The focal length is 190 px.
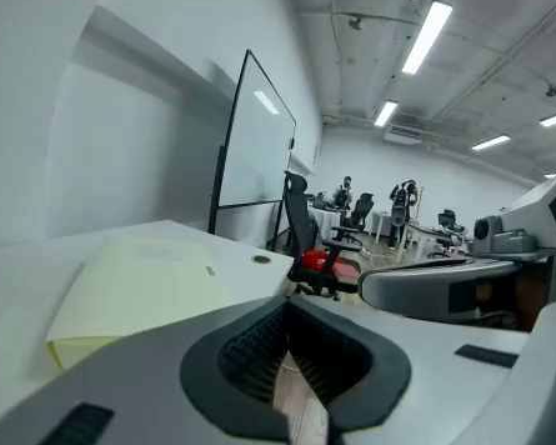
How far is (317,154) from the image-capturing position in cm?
471.6

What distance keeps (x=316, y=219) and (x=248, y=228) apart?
93.4cm

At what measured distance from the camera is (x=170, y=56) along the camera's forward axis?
0.558m

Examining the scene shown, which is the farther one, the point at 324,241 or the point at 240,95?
the point at 324,241

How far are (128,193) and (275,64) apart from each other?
1.654 meters

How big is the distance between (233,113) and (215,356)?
102.1cm

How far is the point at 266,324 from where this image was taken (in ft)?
0.285

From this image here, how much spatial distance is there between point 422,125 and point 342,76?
8.377 feet

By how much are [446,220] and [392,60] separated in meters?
3.254

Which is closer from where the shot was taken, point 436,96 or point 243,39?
point 243,39

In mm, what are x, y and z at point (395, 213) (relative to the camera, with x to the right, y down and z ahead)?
(2439, -161, 3522)

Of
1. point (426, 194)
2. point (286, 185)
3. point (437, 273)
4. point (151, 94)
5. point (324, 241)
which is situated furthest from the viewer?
point (426, 194)

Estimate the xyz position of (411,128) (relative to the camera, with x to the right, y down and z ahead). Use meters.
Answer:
(3.300, -2.273, 3.676)

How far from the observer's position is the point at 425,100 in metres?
2.780

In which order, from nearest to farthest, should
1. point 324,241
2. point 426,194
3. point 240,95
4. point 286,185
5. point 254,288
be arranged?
1. point 254,288
2. point 240,95
3. point 324,241
4. point 286,185
5. point 426,194

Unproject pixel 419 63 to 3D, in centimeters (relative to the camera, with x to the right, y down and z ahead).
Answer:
(170.7, -188.7, 145.8)

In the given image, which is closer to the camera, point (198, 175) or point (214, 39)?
point (214, 39)

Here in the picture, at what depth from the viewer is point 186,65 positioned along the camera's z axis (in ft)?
2.080

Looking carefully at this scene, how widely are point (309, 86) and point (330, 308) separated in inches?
139.67

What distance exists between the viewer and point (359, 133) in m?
4.487

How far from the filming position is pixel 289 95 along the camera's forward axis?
1.954m

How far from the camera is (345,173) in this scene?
182.37 inches

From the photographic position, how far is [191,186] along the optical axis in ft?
3.687
